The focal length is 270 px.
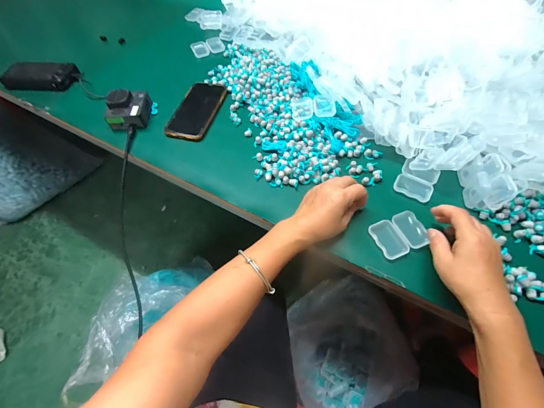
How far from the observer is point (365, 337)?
72.4 cm

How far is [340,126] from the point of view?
47.7cm

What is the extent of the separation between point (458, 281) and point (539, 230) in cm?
19.1

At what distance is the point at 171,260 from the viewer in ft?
3.755

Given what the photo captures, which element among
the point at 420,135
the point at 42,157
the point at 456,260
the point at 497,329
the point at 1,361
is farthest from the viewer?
the point at 42,157

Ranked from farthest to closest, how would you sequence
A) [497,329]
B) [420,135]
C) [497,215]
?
1. [420,135]
2. [497,215]
3. [497,329]

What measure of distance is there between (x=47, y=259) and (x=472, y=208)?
1.491m

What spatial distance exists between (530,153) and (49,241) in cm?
157.6

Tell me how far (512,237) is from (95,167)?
157.9 cm

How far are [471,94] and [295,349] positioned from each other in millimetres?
681

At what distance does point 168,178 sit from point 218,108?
180 mm

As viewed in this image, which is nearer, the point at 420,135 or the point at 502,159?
the point at 502,159

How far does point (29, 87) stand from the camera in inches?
24.43

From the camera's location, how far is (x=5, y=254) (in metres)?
1.155

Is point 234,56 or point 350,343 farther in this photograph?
point 350,343

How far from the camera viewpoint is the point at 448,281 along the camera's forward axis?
30.5 cm

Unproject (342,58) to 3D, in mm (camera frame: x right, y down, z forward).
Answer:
(140, -287, 537)

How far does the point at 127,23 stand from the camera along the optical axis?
923 mm

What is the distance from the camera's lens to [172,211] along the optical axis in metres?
1.270

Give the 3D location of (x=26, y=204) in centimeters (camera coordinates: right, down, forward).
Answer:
(-107.0, 0.3, 118.1)

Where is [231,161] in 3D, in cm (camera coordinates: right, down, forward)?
(-7.2, -7.5, 48.4)

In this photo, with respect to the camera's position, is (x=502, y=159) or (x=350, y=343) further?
(x=350, y=343)

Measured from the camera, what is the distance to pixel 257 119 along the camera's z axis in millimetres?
517
